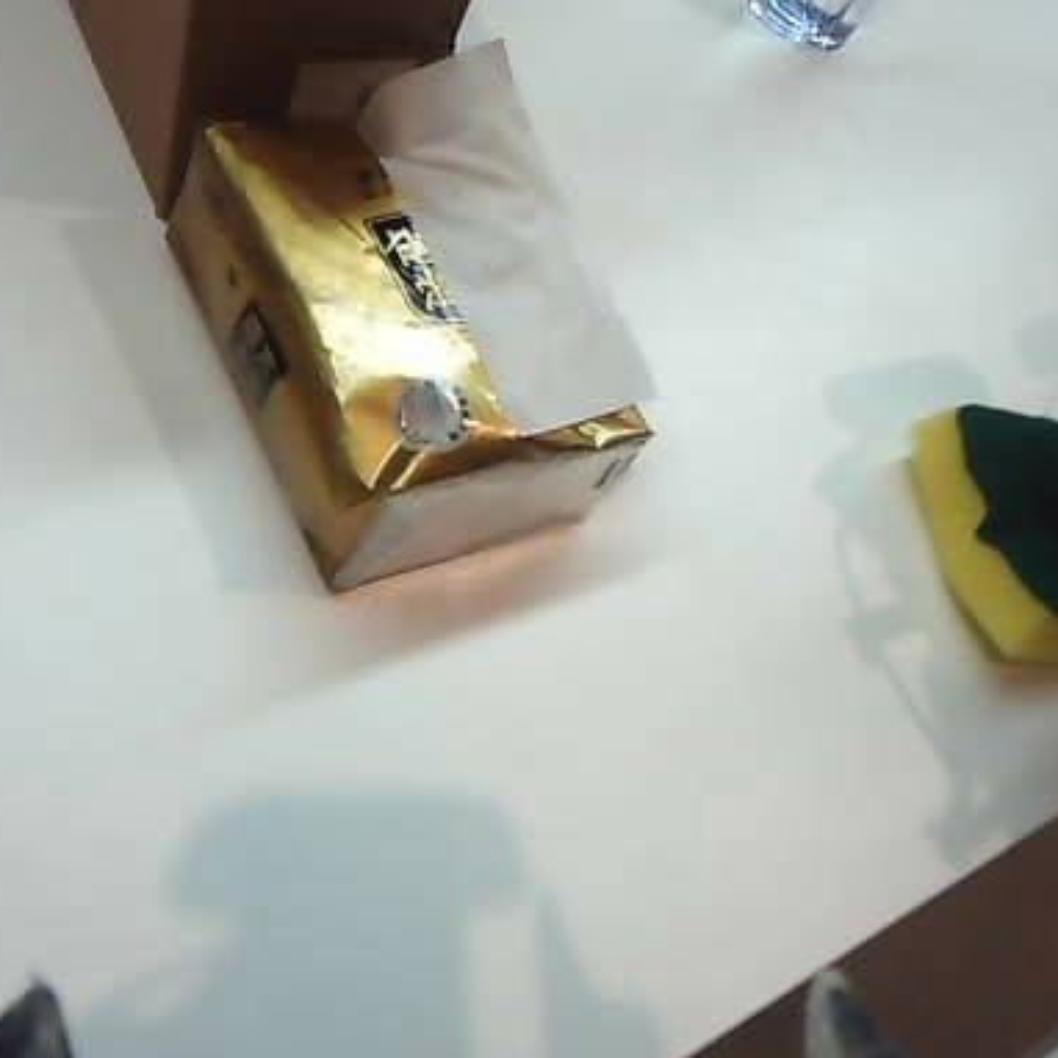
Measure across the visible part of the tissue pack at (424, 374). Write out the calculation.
True size ≈ 14.0 cm
Opposite edges: (303, 123), (503, 537)
Size in the image = √((503 - 303)² + (537 - 123)²) = 460 px
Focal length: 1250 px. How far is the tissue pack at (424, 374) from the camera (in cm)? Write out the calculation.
Distance from the camera = focal length · true size / size in the image = 1250 · 14.0 / 460 = 38.0 cm
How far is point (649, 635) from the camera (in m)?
0.422
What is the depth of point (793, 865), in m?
0.403
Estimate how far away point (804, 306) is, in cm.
53.1
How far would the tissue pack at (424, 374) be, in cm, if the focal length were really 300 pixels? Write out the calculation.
Distance from the camera = focal length · true size / size in the image = 300 · 14.0 / 460 = 9.1 cm
